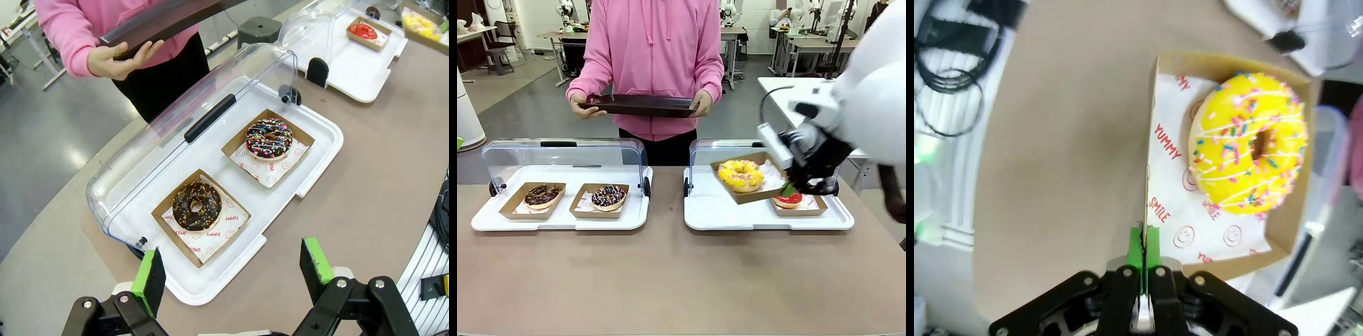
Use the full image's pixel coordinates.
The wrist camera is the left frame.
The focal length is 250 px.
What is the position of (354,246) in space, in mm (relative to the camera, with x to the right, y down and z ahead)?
(240, 138, 411)

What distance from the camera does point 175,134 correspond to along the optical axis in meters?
0.340

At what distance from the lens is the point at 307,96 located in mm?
576

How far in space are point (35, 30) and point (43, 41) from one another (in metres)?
1.016

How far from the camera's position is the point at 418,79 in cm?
55.9

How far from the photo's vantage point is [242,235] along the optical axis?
44.2 centimetres

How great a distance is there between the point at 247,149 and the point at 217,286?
26.4 cm

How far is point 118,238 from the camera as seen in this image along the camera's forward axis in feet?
1.094

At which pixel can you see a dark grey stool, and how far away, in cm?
[257,28], 154.6 cm

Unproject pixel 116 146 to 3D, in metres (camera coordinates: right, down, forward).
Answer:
(-0.800, -0.183, 1.759)

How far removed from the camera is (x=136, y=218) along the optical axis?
484 millimetres

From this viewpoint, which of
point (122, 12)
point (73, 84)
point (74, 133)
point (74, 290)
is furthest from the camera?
point (73, 84)

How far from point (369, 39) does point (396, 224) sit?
0.555 m

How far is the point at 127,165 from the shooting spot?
0.334 m

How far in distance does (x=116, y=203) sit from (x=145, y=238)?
0.474ft

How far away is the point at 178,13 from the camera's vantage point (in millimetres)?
417

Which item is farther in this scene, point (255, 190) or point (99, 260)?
point (99, 260)
